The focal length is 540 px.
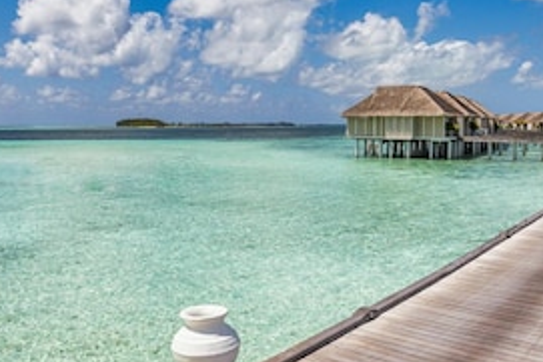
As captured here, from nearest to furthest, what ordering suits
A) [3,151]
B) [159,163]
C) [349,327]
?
[349,327]
[159,163]
[3,151]

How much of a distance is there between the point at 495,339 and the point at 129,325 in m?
6.46

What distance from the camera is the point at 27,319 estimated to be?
1048cm

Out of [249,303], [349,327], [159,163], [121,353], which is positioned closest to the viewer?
[349,327]

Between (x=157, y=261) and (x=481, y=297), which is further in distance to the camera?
(x=157, y=261)

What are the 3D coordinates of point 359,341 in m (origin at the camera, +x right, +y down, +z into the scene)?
(1.07, 1.94, 6.77)

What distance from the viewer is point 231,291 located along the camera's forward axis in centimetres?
1228

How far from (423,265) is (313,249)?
3219mm

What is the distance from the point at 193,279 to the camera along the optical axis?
1316 centimetres

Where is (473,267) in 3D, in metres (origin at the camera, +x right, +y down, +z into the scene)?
(3.64, 1.53, 9.94)

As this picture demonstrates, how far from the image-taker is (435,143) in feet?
159

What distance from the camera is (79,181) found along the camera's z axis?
34417mm

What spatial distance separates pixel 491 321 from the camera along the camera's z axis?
7.39 m

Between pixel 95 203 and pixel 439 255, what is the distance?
53.2 ft

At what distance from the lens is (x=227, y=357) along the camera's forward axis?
536 centimetres

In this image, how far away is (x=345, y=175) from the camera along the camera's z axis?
122 feet

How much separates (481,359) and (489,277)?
3.43 m

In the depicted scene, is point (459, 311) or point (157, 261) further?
point (157, 261)

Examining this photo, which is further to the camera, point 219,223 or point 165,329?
point 219,223

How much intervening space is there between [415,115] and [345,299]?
35.7 metres

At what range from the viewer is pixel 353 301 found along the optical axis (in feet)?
37.8

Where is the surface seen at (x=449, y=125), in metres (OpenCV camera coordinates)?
(16.07, -5.13, 48.89)

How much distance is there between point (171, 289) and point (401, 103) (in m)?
37.6
